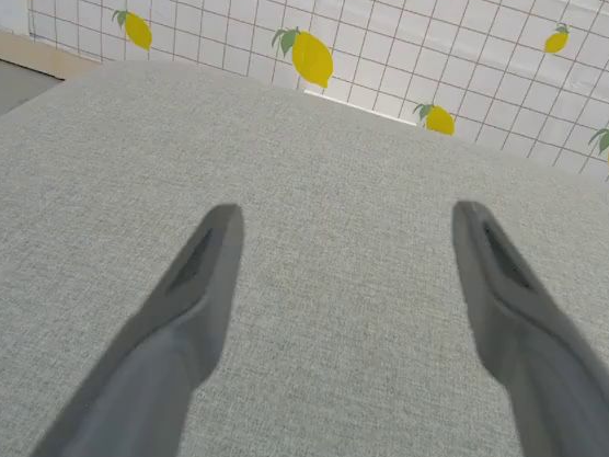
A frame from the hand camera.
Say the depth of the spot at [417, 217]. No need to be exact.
0.34 meters
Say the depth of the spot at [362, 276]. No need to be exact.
0.29 meters
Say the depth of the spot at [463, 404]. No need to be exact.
0.24 meters
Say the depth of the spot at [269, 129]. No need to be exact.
0.40 meters
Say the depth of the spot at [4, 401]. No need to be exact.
0.21 meters
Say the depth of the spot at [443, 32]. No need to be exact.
0.87 meters
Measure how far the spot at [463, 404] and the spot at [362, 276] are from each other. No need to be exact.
0.08 meters
